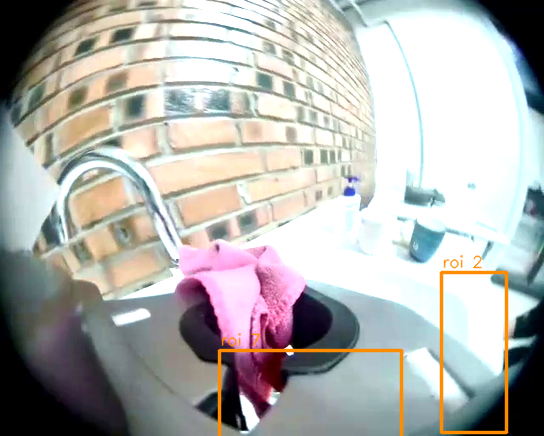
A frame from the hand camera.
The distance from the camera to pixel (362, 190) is 716mm.
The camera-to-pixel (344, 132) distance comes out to 440mm.
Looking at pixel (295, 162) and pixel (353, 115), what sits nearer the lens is pixel (295, 162).
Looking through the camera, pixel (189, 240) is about 205mm away.
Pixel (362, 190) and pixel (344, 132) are 432mm apart.
